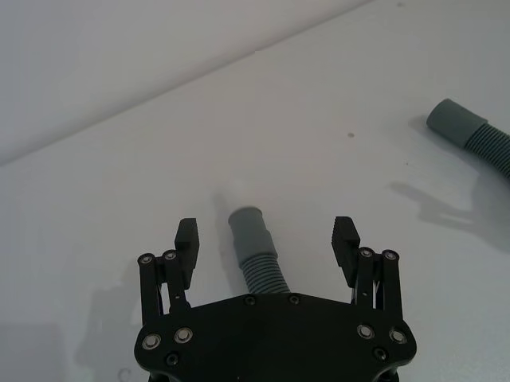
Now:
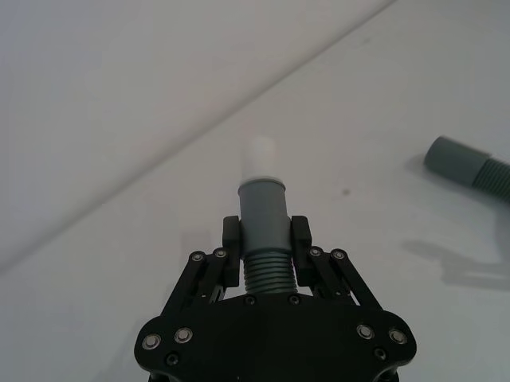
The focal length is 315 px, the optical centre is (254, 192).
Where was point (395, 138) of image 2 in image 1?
[404, 99]
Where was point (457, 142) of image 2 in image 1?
[459, 107]
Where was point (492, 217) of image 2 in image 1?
[475, 177]
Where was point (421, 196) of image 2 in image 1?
[417, 150]
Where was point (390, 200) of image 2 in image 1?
[388, 149]
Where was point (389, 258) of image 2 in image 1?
[378, 193]
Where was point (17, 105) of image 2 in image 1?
out of view
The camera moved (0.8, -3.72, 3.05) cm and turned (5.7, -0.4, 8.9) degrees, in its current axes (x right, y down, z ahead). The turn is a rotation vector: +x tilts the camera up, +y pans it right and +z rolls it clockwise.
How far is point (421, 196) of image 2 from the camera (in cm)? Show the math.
In image 1: (417, 150)
Lens distortion: small
With the camera's turn undone = (417, 150) rotated by (-5.7, 0.4, -8.9) degrees = (412, 157)
Disparity in y = 157 - 196 = -39 px
Pixels from centre = 157 - 192 = -35 px
Depth = (focal length · move down - pixels from centre · move ahead) / disparity = (315 · (-3.72) - (-35) · 3.05) / (-39) = (-1171.8 - (-106.75)) / (-39) = -1065.05 / (-39) = 27.3 cm
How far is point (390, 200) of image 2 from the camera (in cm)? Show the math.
In image 1: (388, 149)
Lens distortion: small
With the camera's turn undone = (388, 149) rotated by (-5.7, 0.4, -8.9) degrees = (383, 160)
Disparity in y = 160 - 200 = -40 px
Pixels from centre = 160 - 192 = -32 px
Depth = (focal length · move down - pixels from centre · move ahead) / disparity = (315 · (-3.72) - (-32) · 3.05) / (-40) = (-1171.8 - (-97.6)) / (-40) = -1074.2 / (-40) = 26.9 cm
